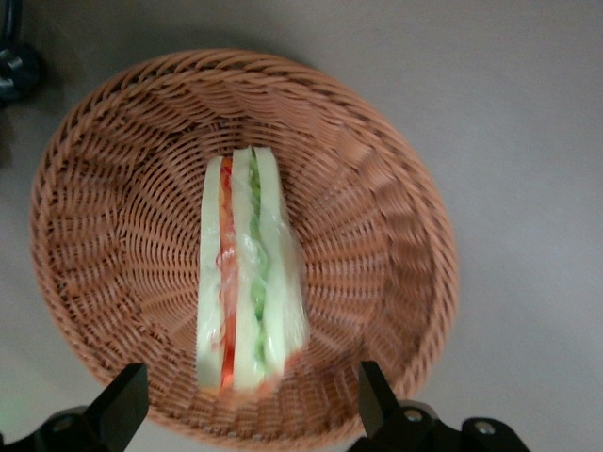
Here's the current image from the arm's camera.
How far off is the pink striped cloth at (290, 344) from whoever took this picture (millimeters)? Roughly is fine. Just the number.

not in view

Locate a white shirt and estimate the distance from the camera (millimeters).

white shirt not visible

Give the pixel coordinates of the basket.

(377, 188)

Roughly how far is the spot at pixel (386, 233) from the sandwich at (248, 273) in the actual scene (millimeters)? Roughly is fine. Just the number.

99

